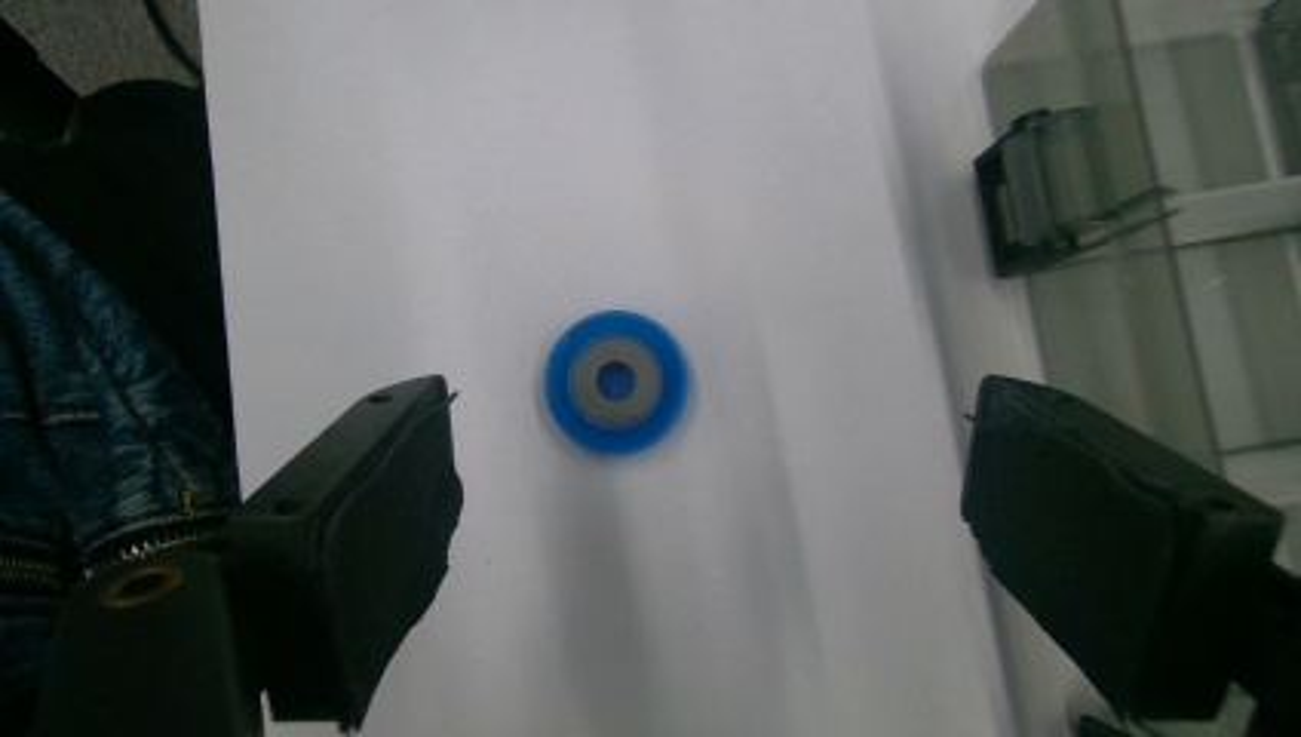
**Distance of the blue disc from the lens? Use inches. Leave out the unit.**
5.3

**How wide should I open the fingers to get around the blue disc? Use inches. Leave out the unit.**
1.1

